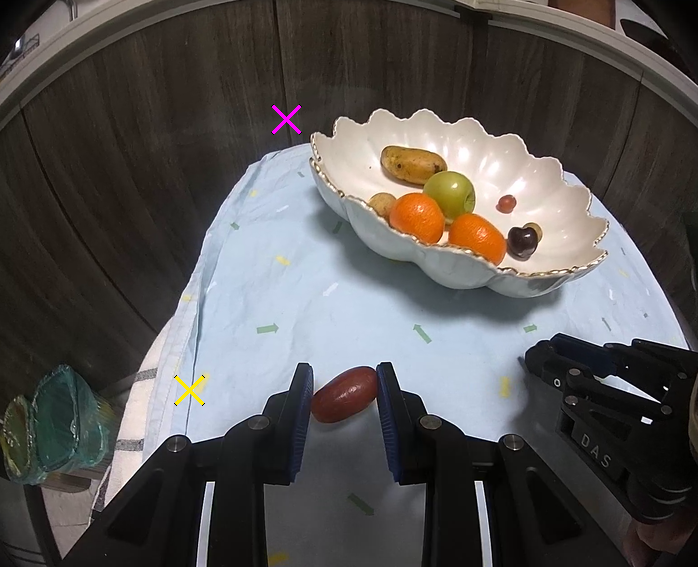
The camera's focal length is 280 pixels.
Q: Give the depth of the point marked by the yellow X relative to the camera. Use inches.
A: Approx. 5.6 inches
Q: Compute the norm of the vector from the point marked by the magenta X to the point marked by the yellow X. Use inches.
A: Approx. 16.1 inches
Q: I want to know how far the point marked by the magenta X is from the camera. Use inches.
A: Approx. 15.1 inches
